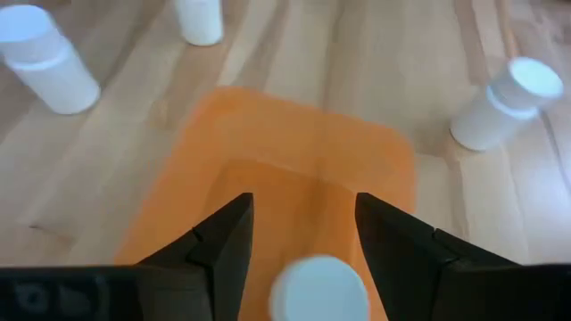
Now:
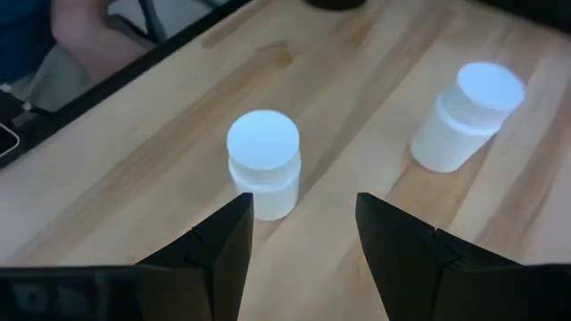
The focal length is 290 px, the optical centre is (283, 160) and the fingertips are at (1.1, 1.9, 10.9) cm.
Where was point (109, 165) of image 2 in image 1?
out of view
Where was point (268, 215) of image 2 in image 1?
[63, 104]
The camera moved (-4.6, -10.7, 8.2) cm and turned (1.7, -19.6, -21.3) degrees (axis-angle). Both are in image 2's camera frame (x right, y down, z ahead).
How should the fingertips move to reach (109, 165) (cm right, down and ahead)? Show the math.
Same point in image 1: out of view, so can't triangulate
Estimated depth ≈ 21.4 cm
Right of the camera ≈ -13.0 cm
Down from the camera ≈ 0.3 cm
Offset = (right, down, depth) - fingertips = (-13.0, 0.3, 21.4) - (1.1, 1.9, 10.9) = (-14.1, -1.6, 10.5) cm
If I closed now, would that point be between the fingertips? no
